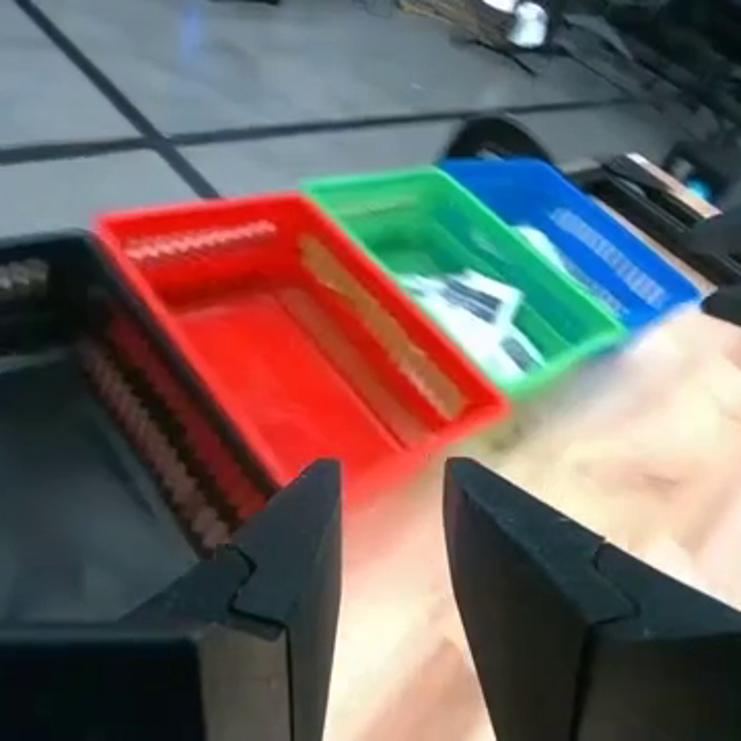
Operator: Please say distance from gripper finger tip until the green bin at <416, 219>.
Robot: Around 326 mm
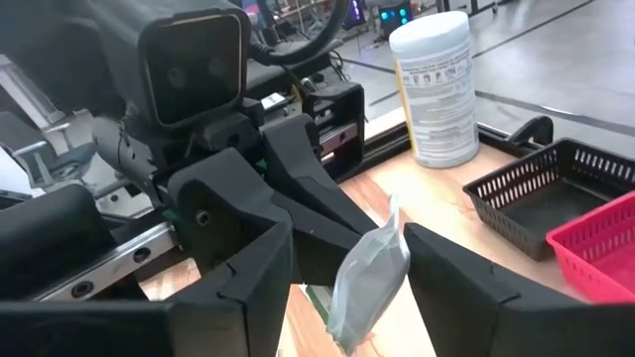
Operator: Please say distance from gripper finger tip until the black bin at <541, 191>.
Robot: Around 408 mm
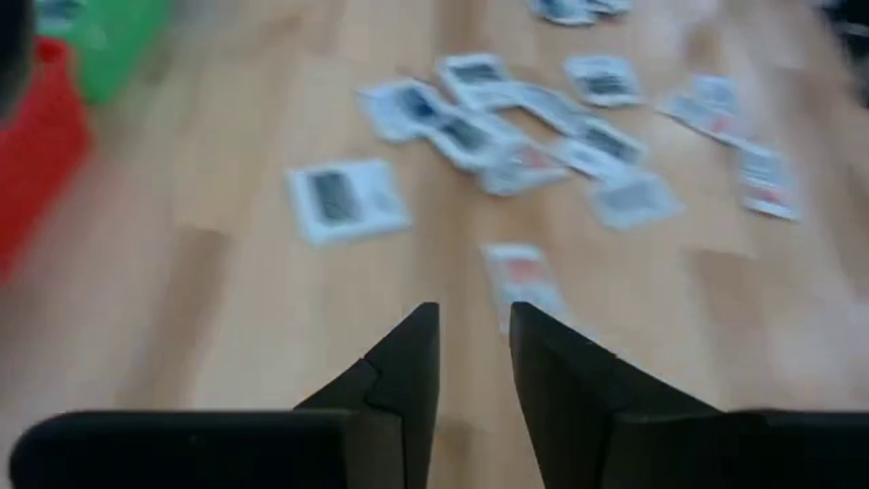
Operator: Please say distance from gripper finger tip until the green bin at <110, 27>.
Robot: Around 271 mm
